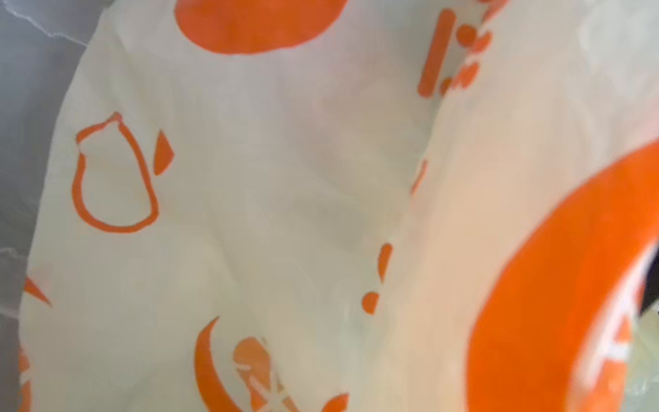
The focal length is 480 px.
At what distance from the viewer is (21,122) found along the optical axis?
0.582 feet

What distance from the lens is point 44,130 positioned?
180mm

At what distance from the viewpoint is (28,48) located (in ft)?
0.60

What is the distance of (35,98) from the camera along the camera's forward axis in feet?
0.59

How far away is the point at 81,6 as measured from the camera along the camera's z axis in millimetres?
198
